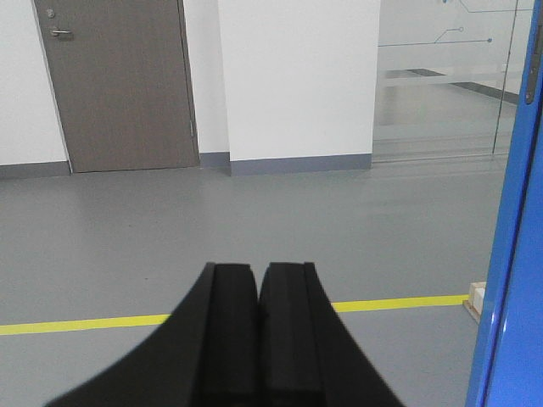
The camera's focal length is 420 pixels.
the surface at (15, 36) → the surface at (453, 212) length: 2.76 metres
camera range to the surface at (310, 136): 2.72 metres
the surface at (398, 178) depth estimate: 2.61 metres
the surface at (15, 36) distance to camera: 2.64 metres
depth at the surface at (332, 87): 2.61 metres
sensor-to-surface at (219, 236) distance: 2.02 metres
